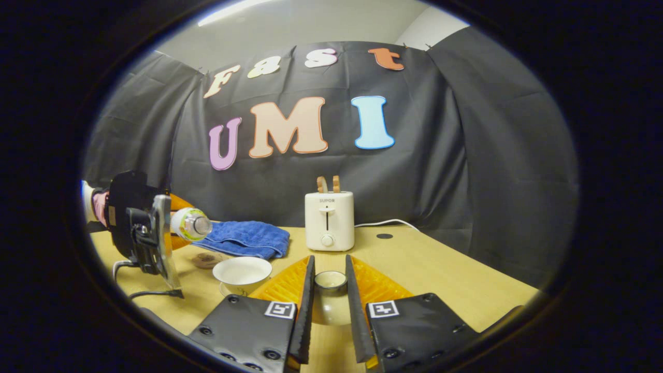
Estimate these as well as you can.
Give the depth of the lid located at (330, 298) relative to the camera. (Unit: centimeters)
10.7cm

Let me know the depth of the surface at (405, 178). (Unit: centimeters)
73.4cm

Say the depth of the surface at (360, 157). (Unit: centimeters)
77.1cm

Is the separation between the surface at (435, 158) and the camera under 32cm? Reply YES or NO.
NO

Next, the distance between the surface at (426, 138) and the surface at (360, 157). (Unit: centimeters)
36.9cm

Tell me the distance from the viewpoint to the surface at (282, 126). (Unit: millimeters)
757mm

